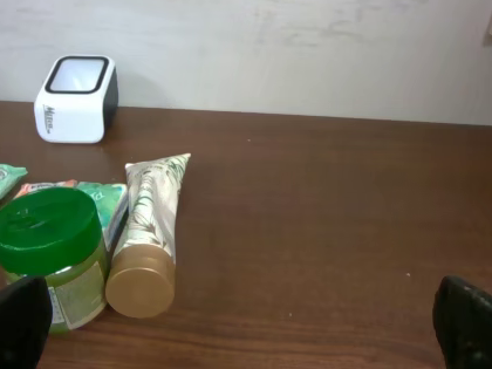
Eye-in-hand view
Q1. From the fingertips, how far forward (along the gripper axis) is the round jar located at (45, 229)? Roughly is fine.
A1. 13 cm

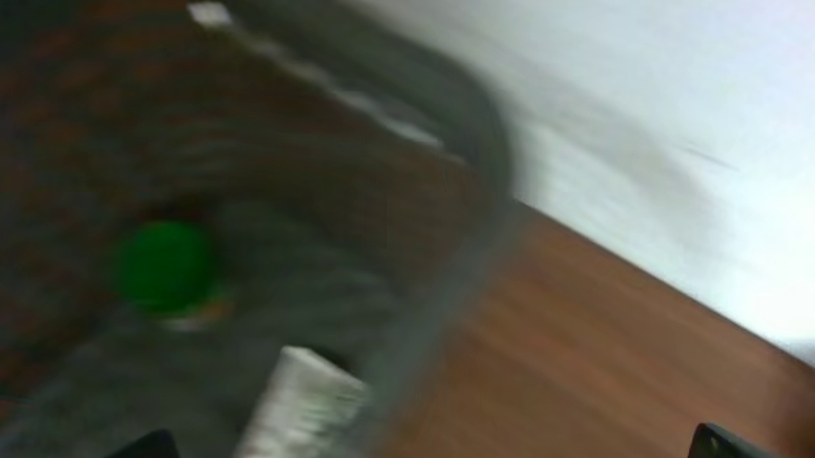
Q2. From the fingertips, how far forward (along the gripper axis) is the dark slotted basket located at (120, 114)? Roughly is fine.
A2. 31 cm

